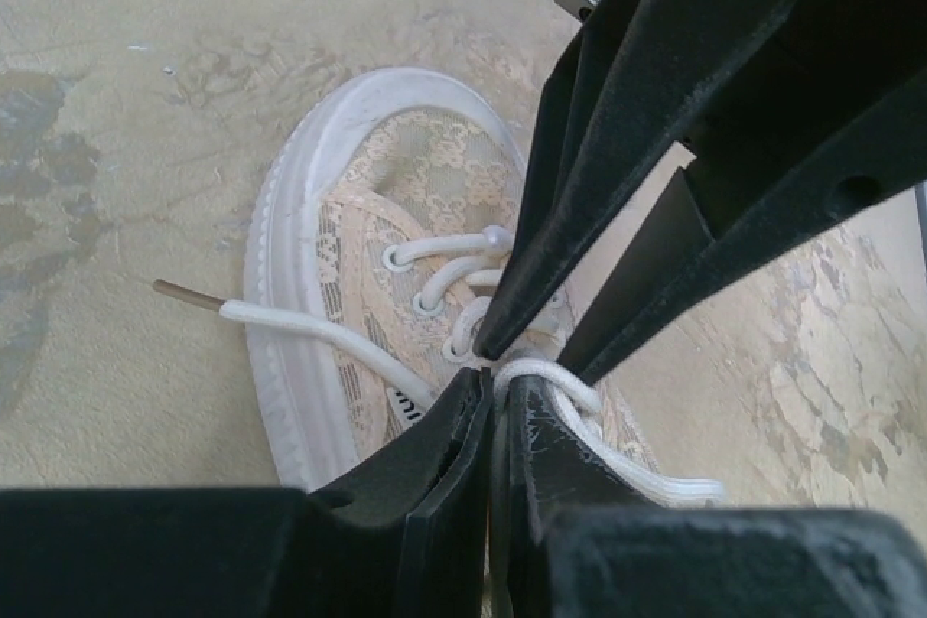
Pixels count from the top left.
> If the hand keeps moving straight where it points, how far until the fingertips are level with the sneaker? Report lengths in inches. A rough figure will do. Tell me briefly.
The gripper's remaining advance to be level with the sneaker is 3 inches.
